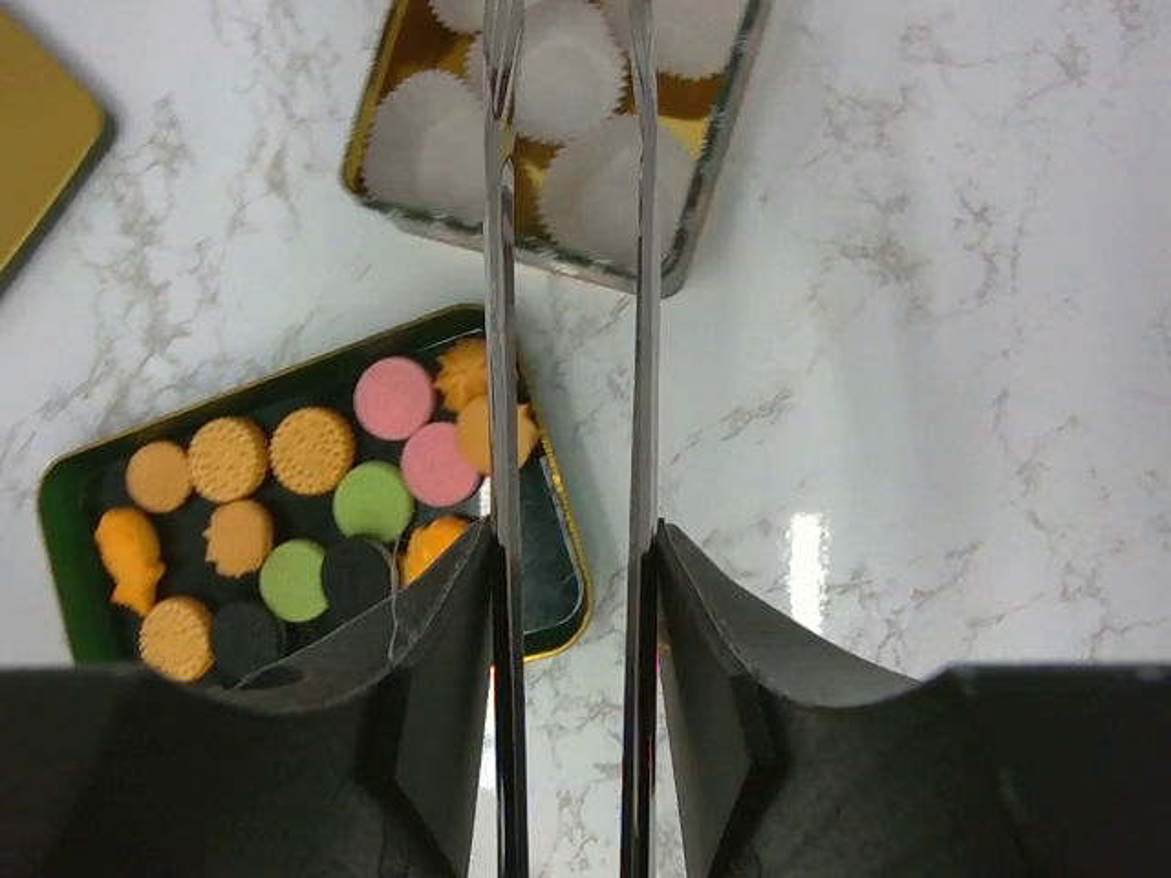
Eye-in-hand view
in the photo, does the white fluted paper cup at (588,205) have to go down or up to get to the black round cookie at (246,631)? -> Down
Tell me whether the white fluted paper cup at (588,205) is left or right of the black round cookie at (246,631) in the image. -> Right
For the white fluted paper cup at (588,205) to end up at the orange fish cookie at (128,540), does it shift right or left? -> Left
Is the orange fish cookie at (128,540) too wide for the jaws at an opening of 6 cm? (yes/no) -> No
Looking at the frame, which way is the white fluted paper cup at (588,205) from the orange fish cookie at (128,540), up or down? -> Up
